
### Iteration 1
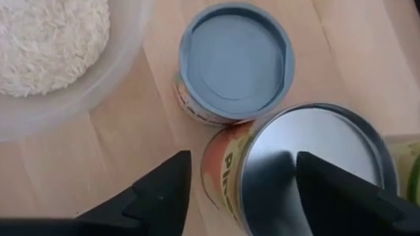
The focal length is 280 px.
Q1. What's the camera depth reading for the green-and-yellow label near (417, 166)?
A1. approximately 124 millimeters


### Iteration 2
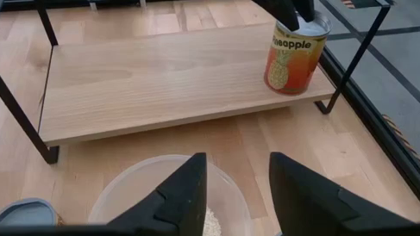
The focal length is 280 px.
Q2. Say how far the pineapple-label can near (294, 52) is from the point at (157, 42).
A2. approximately 231 millimeters

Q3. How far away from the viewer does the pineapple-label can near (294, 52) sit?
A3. approximately 351 millimeters


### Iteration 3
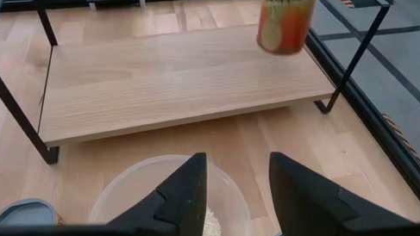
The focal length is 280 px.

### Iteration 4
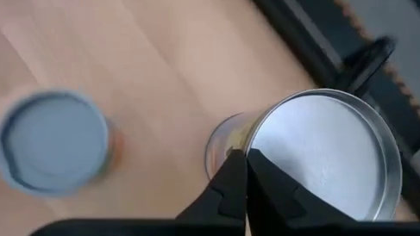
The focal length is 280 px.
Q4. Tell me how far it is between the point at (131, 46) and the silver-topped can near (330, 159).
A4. approximately 189 millimeters

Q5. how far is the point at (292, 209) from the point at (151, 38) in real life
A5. approximately 218 millimeters


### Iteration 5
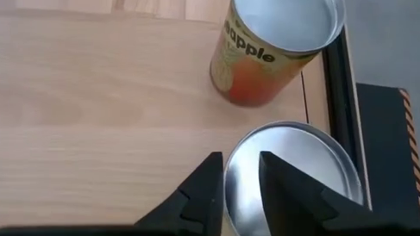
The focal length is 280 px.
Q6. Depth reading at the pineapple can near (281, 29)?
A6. approximately 159 millimeters

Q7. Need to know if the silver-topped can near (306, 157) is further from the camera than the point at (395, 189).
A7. no

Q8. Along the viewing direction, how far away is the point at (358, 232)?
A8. approximately 48 millimeters

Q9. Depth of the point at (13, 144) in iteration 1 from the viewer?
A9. approximately 176 millimeters

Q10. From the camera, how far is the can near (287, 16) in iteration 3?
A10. approximately 337 millimeters

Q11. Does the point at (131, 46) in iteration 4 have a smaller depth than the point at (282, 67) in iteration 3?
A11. yes

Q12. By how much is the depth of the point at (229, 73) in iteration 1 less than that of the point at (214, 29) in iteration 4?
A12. 112 millimeters

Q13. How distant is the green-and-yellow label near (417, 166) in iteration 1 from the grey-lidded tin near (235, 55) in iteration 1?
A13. approximately 101 millimeters

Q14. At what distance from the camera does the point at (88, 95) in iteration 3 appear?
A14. approximately 386 millimeters

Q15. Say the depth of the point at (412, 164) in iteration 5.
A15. approximately 1275 millimeters

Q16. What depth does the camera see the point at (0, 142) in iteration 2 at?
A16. approximately 385 millimeters

